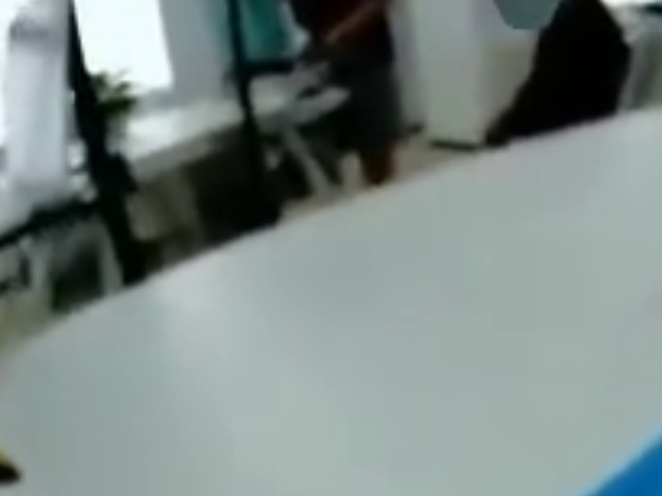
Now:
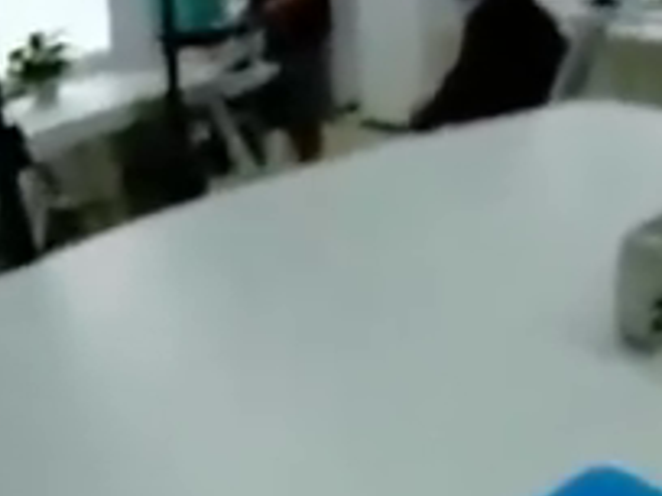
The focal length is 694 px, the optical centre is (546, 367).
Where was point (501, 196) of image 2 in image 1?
[595, 196]
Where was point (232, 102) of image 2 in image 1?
[303, 129]
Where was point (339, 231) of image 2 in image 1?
[450, 234]
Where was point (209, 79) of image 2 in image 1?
[281, 107]
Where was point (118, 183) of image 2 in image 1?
[194, 212]
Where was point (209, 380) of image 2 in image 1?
[357, 363]
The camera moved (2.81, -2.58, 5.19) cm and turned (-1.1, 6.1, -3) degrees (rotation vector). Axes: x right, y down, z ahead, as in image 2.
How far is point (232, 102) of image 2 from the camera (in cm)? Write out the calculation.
In image 1: (303, 129)
Lens distortion: too large to triangulate
Depth by eye: about 192.4 cm
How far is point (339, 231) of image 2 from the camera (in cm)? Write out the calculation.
In image 1: (450, 234)
Lens distortion: too large to triangulate
Depth by eye: about 56.6 cm
